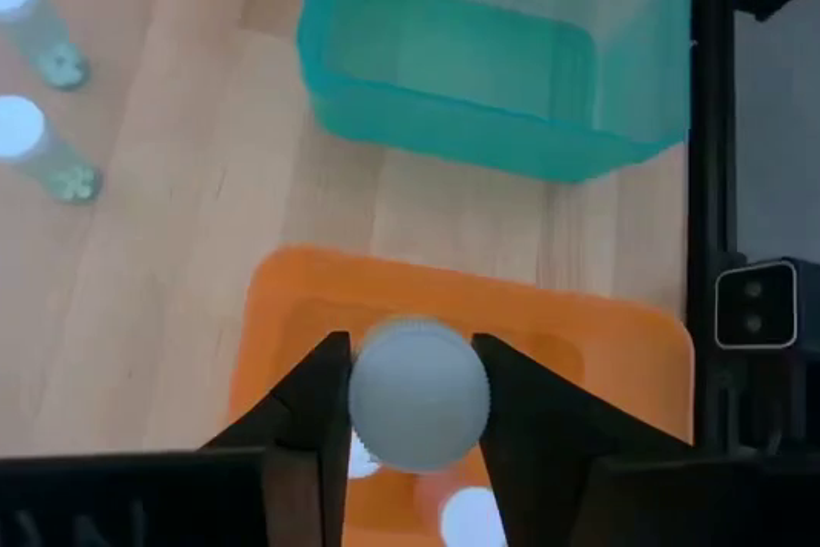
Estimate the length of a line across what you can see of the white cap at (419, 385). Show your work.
Actual size ≈ 2.7 cm
Edges: (419, 321), (419, 470)
Apparent size = 470 - 321 = 149 px
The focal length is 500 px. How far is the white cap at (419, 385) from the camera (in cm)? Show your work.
Depth = focal length × actual size / apparent size = 500 × 2.7 / 149 = 9.1 cm
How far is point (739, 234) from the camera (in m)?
0.307
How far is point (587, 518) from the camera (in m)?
0.060
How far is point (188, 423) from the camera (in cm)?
24.0
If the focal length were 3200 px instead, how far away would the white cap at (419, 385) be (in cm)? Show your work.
Depth = focal length × actual size / apparent size = 3200 × 2.7 / 149 = 58.0 cm
